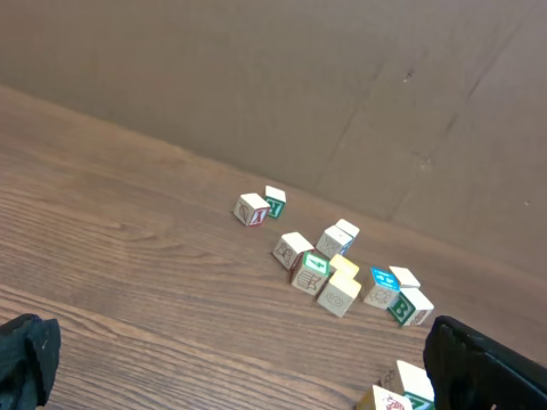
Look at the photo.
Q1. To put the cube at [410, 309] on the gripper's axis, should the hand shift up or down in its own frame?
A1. down

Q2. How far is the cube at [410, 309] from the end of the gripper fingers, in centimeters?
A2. roughly 37.5 centimeters

